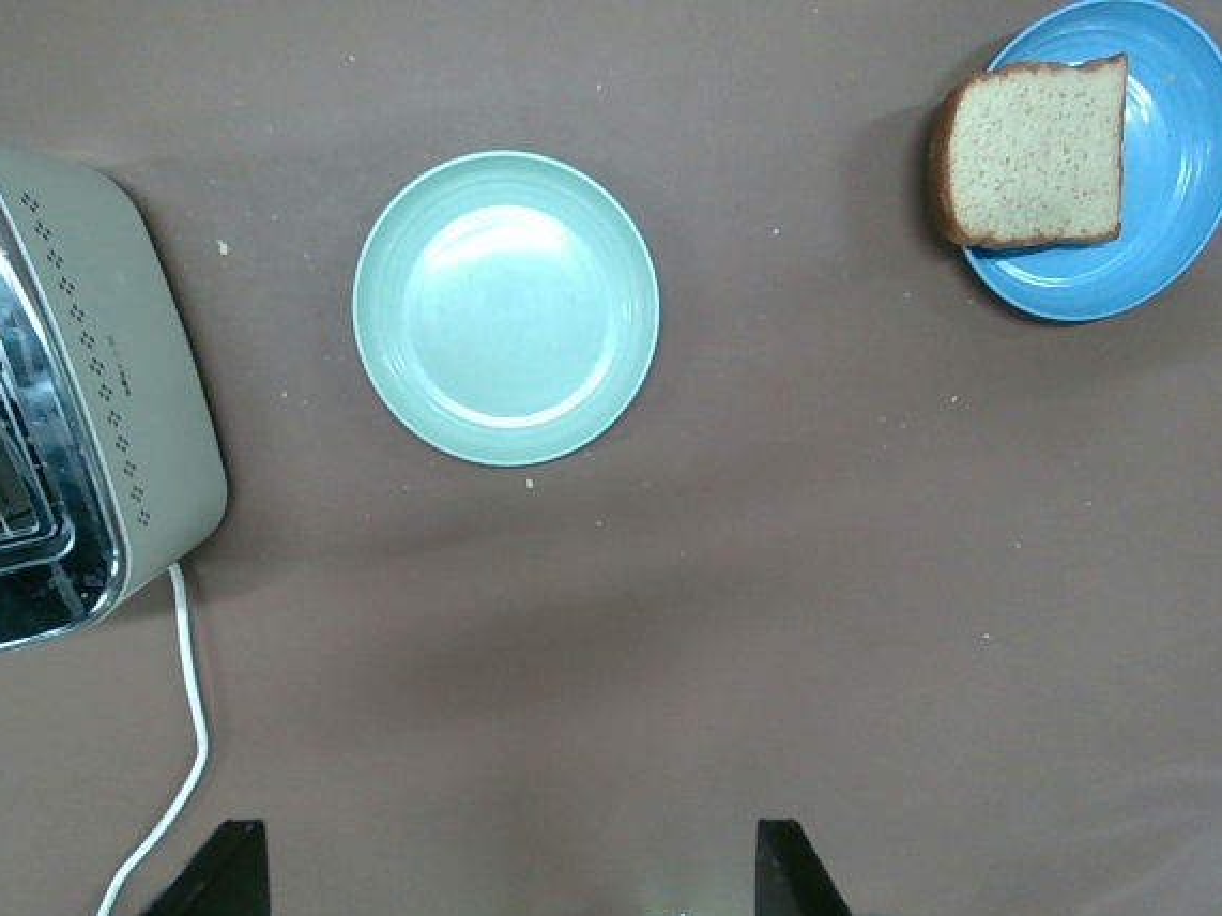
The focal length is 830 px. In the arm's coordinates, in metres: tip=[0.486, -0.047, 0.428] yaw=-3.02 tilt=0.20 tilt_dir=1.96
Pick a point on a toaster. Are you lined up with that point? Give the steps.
Toaster: pixel (43, 411)
Spot straight below the gripper: (518, 442)
Gap right in the image ≈ -0.218 m
Gap up in the image ≈ 0.054 m
Image right, in the arm's axes = (cos(yaw), sin(yaw)) = (cos(-3.02), sin(-3.02)) = (-0.993, -0.121)
Image up, in the arm's axes = (-sin(yaw), cos(yaw)) = (0.121, -0.993)
Move = gap right * image right + gap up * image up = -0.218 * (-0.993, -0.121) + 0.054 * (0.121, -0.993) = (0.223, -0.027) m
Goal = tip + move = (0.486, -0.047) + (0.223, -0.027) = (0.709, -0.074) m
Length of the move = sqrt(0.223^2 + (-0.027)^2) = 0.225 m
Lined up (within 0.02 m)? 0.225 >= 0.02, so no
